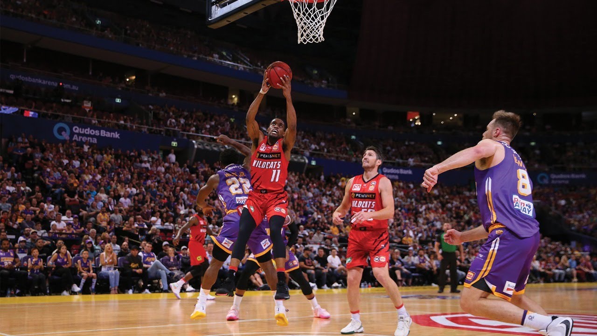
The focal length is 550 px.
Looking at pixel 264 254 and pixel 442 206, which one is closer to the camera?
pixel 264 254

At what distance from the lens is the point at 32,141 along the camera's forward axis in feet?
65.1

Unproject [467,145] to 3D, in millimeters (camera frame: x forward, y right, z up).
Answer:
(38781, 12002, 1606)

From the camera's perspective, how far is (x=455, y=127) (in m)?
41.0

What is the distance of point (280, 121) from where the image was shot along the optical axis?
682cm

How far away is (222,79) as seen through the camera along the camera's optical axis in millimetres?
32219

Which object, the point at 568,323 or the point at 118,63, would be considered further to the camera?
the point at 118,63

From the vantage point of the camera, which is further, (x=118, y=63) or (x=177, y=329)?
(x=118, y=63)

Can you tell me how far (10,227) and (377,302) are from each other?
9.10 meters

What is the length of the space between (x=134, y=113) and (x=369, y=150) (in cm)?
2238

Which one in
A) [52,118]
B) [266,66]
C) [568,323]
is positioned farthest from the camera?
[266,66]

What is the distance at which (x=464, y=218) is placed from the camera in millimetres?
31094

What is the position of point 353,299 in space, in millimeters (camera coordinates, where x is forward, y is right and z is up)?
(6445, 652, -1549)

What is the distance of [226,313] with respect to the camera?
8.49m

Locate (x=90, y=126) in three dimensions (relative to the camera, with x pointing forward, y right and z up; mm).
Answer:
(22875, -8700, 1748)

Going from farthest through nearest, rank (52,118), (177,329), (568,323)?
(52,118), (177,329), (568,323)

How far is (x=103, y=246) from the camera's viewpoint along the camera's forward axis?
13.7 m

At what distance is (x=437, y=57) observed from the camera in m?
35.7

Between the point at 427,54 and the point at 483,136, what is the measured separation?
32.3 metres

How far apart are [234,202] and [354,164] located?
85.2 feet

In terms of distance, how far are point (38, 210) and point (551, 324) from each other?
45.5 feet

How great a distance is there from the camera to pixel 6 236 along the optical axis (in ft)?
40.3

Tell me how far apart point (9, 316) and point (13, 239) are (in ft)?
19.8
